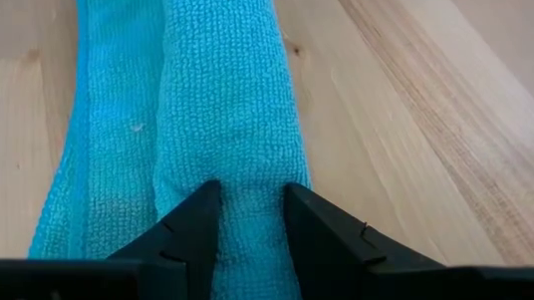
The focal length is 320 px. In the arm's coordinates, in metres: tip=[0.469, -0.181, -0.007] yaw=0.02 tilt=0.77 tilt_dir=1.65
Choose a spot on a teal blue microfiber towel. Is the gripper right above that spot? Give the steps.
Teal blue microfiber towel: at (184, 121)
Going straight down, the gripper lands at: (251, 200)
Error right in the picture: about -0.022 m
Error up in the picture: about 0.023 m
Picture right, in the arm's axes = (cos(yaw), sin(yaw)) = (cos(0.02), sin(0.02)) = (1.000, 0.020)
Picture up, in the arm's axes = (-sin(yaw), cos(yaw)) = (-0.020, 1.000)
Move = error right * picture right + error up * picture up = -0.022 * (1.000, 0.020) + 0.023 * (-0.020, 1.000) = (-0.022, 0.023) m
New position = tip + move = (0.469, -0.181) + (-0.022, 0.023) = (0.447, -0.158) m
Distance to move = sqrt((-0.022)^2 + 0.023^2) = 0.032 m
Lined up (within 0.02 m)? 0.032 >= 0.02, so no
